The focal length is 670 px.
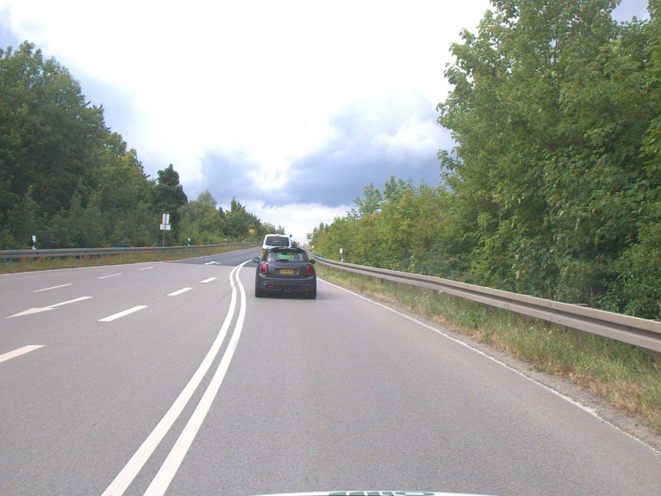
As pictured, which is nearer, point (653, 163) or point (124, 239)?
point (653, 163)

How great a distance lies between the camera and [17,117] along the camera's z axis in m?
38.9

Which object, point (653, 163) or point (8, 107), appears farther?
point (8, 107)

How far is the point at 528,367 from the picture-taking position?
8.36m

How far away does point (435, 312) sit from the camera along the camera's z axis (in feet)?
48.2

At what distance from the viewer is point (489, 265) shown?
18110mm

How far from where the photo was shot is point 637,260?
10.6 meters

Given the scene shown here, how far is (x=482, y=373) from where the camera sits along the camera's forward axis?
805 cm

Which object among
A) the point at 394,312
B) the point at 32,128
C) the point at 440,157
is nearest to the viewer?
the point at 394,312

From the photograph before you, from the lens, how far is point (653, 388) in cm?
631

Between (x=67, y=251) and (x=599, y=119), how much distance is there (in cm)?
2535

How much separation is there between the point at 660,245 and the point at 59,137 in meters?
38.1

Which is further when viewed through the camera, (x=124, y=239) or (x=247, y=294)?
(x=124, y=239)

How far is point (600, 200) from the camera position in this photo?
434 inches

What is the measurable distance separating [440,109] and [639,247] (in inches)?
411

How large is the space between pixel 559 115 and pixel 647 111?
243 cm

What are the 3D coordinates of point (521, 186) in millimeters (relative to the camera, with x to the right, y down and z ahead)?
(4273, -1304, 14773)

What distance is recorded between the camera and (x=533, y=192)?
14.4 meters

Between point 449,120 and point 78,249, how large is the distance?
2009 centimetres

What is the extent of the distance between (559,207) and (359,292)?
9.05m

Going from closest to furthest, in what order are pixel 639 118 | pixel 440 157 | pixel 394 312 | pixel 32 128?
pixel 639 118 → pixel 394 312 → pixel 440 157 → pixel 32 128

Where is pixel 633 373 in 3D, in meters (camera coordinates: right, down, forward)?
(3.36, 1.33, 7.34)

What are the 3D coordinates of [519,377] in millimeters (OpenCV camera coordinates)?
(2221, 1453, 7816)
